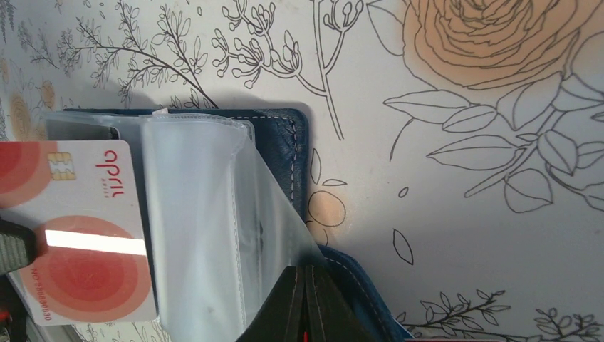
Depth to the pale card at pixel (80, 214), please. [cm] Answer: The depth is 12.5 cm.
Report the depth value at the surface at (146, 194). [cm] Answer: The depth is 12.5 cm.
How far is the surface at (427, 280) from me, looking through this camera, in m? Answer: 0.079 m.
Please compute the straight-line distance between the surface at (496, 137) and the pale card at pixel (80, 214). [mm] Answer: 148 mm or so.
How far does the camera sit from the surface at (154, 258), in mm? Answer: The camera is 130 mm from the surface at (154, 258).
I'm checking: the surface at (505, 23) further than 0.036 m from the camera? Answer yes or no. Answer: Yes
